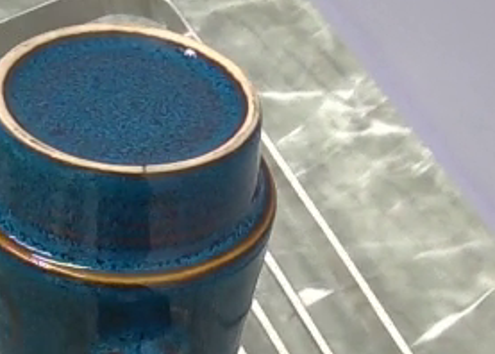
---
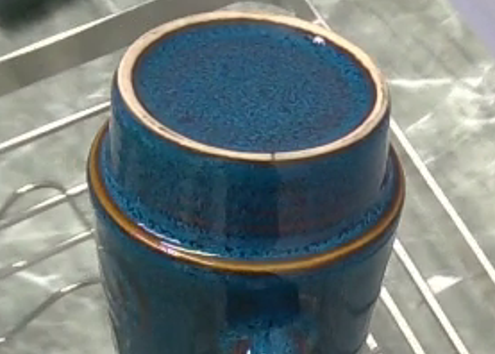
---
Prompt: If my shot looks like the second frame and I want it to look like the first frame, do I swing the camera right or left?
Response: Right.

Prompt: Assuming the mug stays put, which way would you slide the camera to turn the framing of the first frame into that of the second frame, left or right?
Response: Left.

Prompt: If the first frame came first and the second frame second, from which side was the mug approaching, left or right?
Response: Left.

